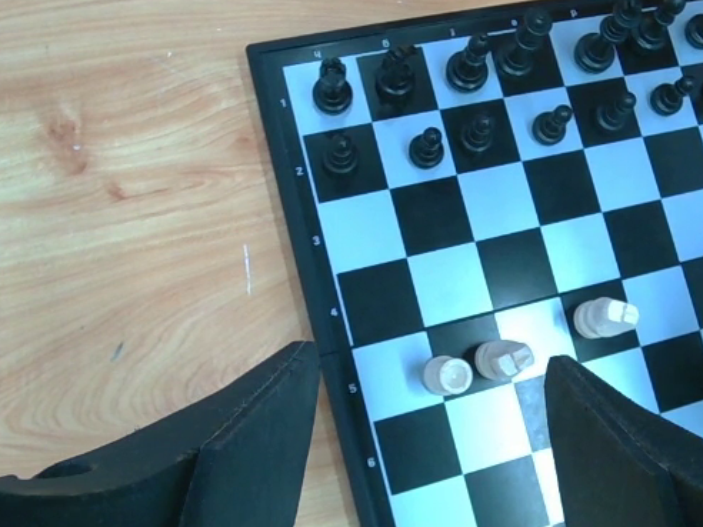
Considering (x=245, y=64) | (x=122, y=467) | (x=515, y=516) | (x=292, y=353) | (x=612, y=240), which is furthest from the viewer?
(x=245, y=64)

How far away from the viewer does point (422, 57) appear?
28.5 centimetres

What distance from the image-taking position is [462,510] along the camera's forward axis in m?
0.251

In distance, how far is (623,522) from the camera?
8.1 cm

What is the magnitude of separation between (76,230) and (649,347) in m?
0.259

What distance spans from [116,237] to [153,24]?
10.1 centimetres

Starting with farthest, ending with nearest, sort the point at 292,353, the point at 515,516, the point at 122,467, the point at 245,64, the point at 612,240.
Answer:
the point at 245,64 → the point at 612,240 → the point at 515,516 → the point at 292,353 → the point at 122,467

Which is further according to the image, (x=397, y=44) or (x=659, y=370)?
(x=397, y=44)

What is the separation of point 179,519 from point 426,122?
0.234 meters

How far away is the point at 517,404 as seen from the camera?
10.21 inches

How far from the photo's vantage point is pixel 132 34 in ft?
0.982

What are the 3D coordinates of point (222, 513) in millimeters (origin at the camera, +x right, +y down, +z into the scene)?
(-17, 34, 86)

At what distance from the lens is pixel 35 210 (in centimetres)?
28.4

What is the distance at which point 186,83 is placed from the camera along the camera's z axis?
11.67 inches

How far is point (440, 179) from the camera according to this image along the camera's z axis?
0.904 feet

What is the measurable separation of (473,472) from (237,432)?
186mm

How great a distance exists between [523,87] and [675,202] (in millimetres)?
91

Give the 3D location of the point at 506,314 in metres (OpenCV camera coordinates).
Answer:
(0.069, 0.023, 0.266)

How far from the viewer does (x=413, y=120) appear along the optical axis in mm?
280

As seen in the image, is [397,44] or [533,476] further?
[397,44]

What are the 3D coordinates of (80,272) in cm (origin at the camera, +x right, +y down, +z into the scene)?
(-11.4, 0.4, 28.0)

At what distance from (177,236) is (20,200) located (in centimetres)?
6.7

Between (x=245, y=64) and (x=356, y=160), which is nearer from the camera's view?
(x=356, y=160)
